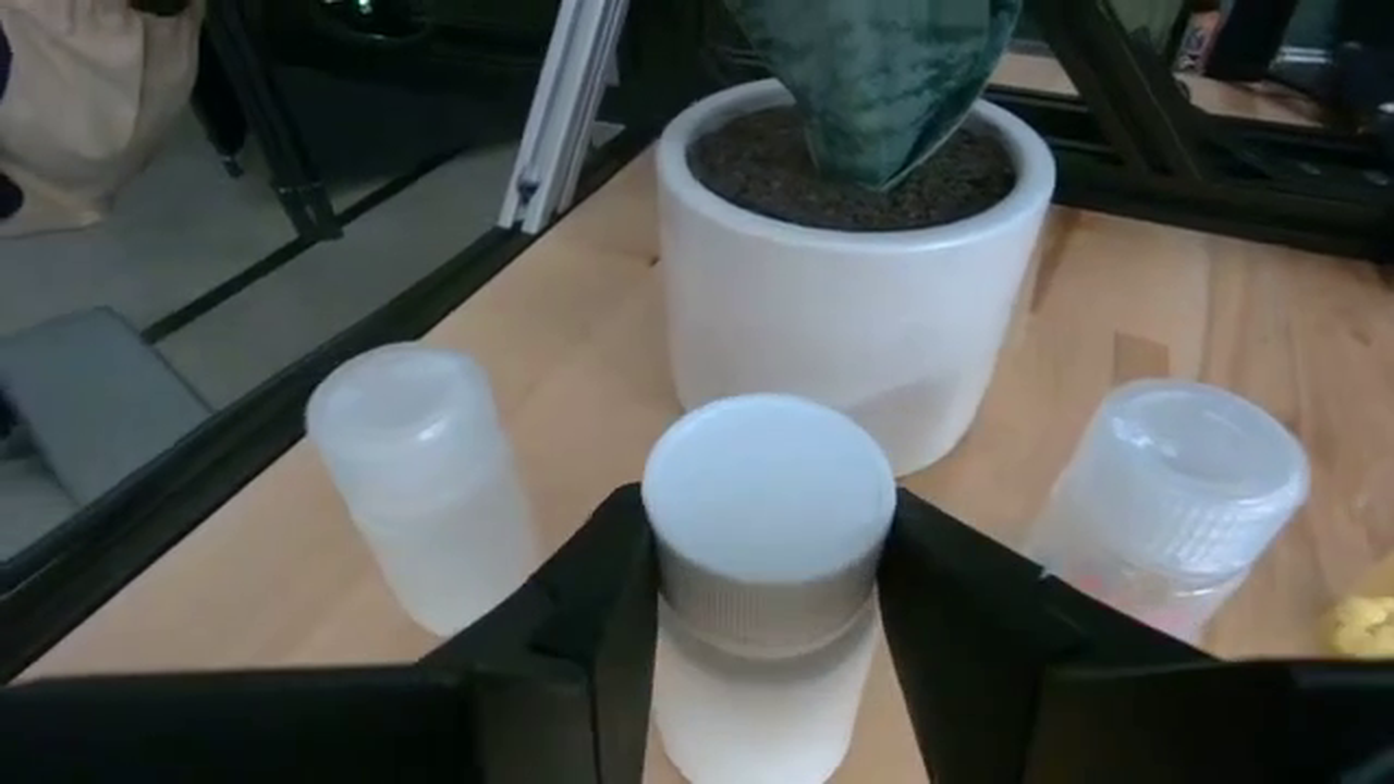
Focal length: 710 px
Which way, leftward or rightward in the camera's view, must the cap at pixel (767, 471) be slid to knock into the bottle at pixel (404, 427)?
leftward
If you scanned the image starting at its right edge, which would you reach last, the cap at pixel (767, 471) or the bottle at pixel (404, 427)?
the bottle
